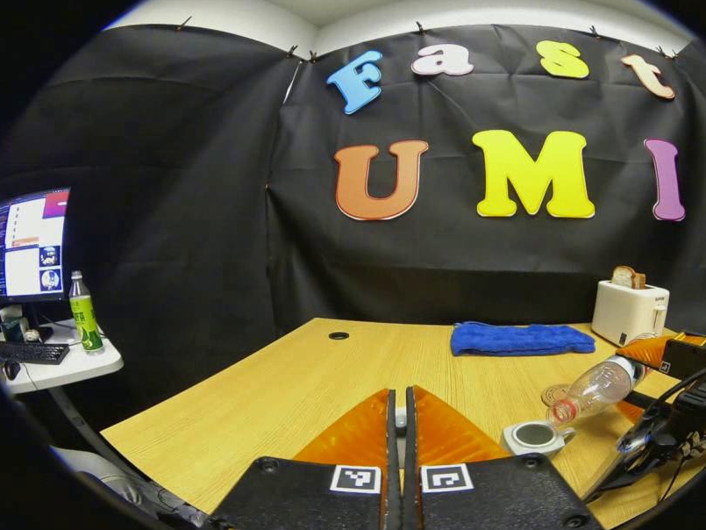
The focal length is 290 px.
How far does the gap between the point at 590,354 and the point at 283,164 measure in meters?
1.104

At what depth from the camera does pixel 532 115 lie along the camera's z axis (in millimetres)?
603

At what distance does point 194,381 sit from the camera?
2.246ft

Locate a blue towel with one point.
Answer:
(519,337)

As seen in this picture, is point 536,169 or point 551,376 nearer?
point 551,376

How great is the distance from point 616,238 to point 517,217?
1.006ft

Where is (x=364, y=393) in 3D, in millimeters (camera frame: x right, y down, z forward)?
(11, 226, 395)

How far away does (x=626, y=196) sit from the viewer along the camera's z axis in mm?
474

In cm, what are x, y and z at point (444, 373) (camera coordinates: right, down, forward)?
(15.8, 22.3, 45.1)

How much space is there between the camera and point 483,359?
19.20 inches

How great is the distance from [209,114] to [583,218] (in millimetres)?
1149

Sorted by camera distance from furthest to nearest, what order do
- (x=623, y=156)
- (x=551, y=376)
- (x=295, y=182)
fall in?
(x=295, y=182), (x=623, y=156), (x=551, y=376)

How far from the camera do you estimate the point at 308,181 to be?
35.61 inches

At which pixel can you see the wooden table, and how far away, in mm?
(264, 402), 352 mm

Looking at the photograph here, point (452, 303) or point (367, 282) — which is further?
point (367, 282)

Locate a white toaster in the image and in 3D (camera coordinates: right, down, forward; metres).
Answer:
[630,308], at (0.571, 0.100, 0.363)

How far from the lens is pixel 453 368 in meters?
0.466

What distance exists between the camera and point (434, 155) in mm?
756

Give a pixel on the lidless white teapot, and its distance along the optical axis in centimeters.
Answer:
(537,437), 17.1 centimeters

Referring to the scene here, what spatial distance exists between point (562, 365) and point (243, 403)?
0.568 m

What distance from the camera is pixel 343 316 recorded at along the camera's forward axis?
34.99 inches
